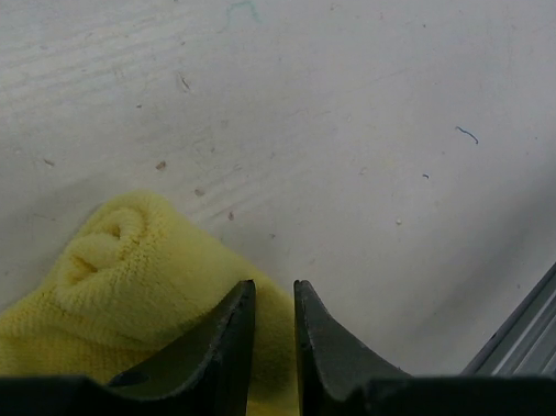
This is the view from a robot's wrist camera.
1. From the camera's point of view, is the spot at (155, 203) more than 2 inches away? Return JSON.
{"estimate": true}
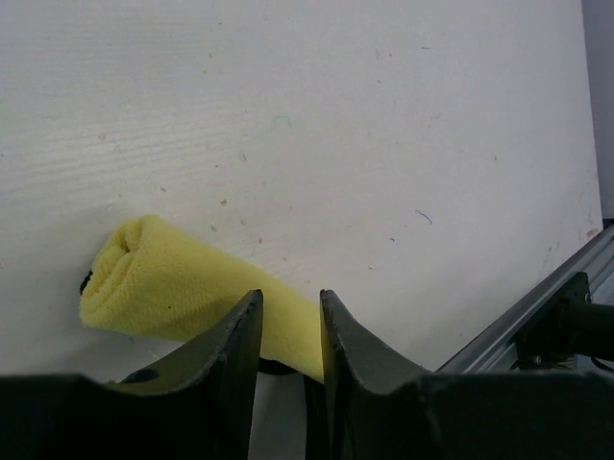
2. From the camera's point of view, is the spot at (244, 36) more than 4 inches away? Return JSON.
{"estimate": true}
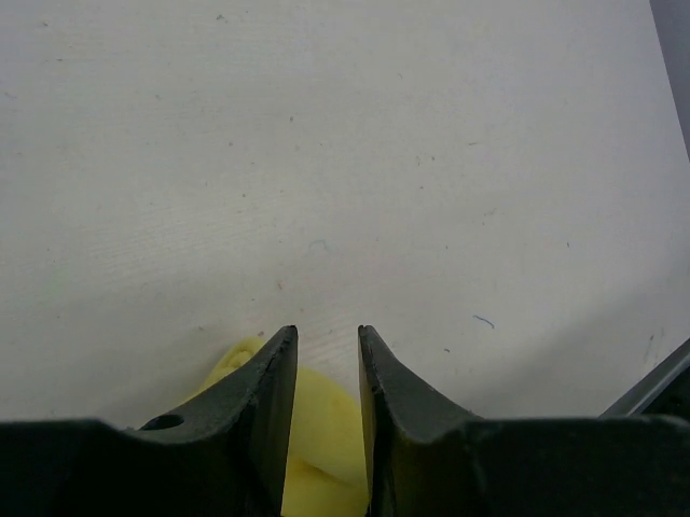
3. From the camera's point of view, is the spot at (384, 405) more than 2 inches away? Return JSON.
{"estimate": true}
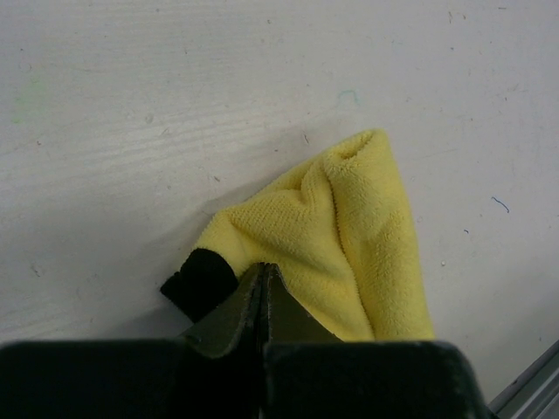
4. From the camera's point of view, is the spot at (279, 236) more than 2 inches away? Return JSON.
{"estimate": true}
